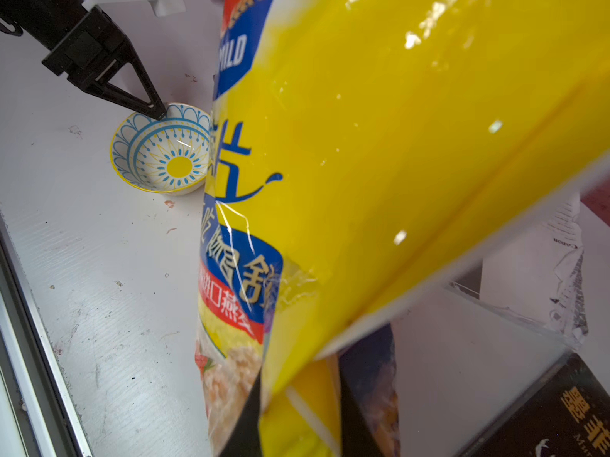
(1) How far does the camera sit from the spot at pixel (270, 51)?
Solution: Approx. 3.1 inches.
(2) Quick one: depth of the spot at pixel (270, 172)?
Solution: Approx. 3.2 inches.
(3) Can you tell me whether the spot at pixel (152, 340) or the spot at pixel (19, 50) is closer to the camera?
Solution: The spot at pixel (152, 340).
